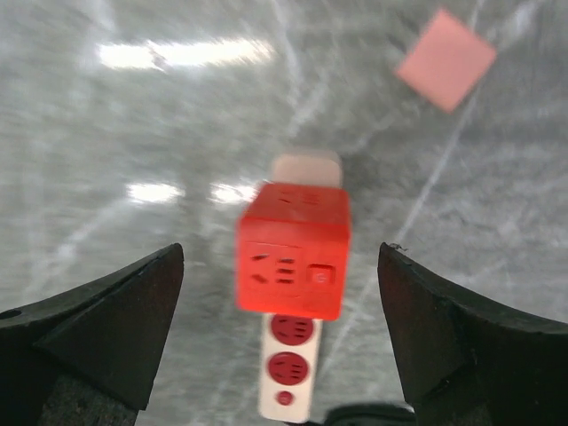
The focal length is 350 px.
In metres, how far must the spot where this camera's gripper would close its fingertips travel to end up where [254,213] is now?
0.042

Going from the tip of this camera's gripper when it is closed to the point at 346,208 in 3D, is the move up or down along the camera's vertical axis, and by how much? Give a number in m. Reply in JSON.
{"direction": "up", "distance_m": 0.020}

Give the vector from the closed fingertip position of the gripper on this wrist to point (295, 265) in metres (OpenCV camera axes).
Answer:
(0.008, 0.010, 0.035)

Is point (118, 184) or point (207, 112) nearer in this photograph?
point (207, 112)

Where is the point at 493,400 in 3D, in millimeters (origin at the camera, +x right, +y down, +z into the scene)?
(38, 36, 65)

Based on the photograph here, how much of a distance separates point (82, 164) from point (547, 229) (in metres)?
0.359

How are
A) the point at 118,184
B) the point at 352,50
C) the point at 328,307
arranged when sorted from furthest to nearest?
the point at 118,184 → the point at 352,50 → the point at 328,307

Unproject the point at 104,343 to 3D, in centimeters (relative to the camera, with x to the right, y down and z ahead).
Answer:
(-4.8, 3.4, 8.9)

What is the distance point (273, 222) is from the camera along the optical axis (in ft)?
0.584

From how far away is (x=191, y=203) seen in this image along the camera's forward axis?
27.7 cm

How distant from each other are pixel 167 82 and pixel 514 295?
0.314m

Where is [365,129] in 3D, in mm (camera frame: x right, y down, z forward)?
(52, -57, 243)

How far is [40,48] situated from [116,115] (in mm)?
66

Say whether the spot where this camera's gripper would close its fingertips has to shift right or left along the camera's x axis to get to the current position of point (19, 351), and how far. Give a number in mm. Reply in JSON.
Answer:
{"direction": "left", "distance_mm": 43}

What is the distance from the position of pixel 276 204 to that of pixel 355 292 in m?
0.136

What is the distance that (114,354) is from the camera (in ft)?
0.309

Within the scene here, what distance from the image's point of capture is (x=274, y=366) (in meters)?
0.293

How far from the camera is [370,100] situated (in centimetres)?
23.5

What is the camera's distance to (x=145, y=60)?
23.9 centimetres

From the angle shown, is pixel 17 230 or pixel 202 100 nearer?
pixel 202 100

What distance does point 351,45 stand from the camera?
22.4 cm

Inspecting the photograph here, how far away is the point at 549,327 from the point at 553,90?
22.1cm

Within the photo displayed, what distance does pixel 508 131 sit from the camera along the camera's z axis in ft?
0.768

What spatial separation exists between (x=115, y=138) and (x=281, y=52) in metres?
0.140

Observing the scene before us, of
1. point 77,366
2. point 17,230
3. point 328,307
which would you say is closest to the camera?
point 77,366

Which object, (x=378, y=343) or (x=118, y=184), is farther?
(x=378, y=343)

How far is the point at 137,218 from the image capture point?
0.944ft
